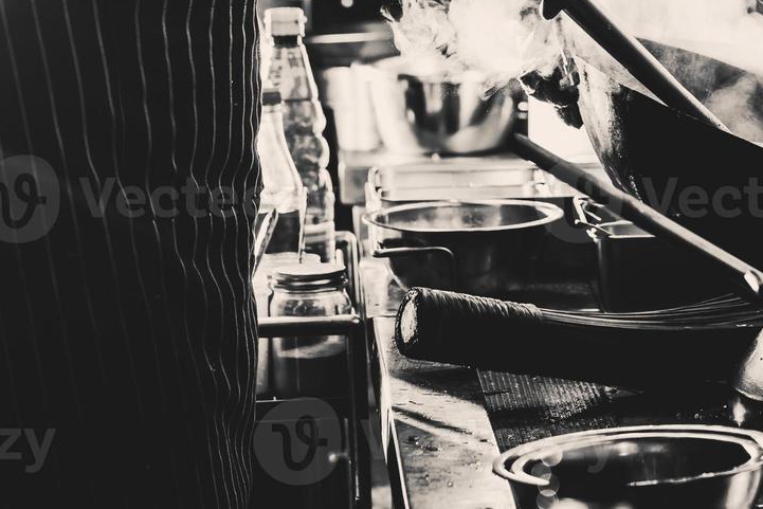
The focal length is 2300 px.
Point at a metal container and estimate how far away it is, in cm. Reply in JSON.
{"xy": [464, 242], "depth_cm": 206.7}
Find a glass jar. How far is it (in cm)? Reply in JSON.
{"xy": [314, 349], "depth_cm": 204.3}
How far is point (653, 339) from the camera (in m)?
1.689
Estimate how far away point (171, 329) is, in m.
1.564
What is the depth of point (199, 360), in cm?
158.0
